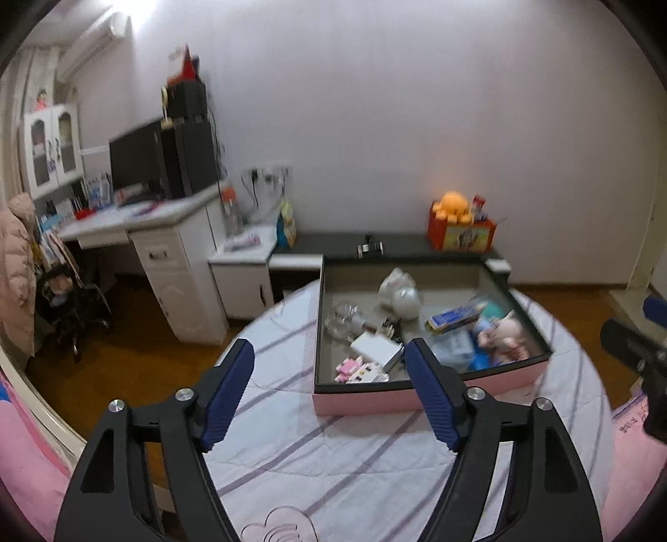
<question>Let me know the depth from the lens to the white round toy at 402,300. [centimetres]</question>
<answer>33.3 centimetres or so.</answer>
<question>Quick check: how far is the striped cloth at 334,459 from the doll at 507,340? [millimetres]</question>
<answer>About 228 millimetres.</answer>
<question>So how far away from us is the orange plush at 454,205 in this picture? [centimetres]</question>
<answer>Approximately 108.5 centimetres.</answer>
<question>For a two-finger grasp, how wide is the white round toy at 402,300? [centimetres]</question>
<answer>Close to 4.3 centimetres.</answer>
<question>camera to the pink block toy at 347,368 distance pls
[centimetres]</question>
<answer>The camera is 26.3 centimetres from the pink block toy at 347,368.</answer>
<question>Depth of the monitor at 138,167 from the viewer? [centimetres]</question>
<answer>Roughly 108.9 centimetres from the viewpoint.</answer>
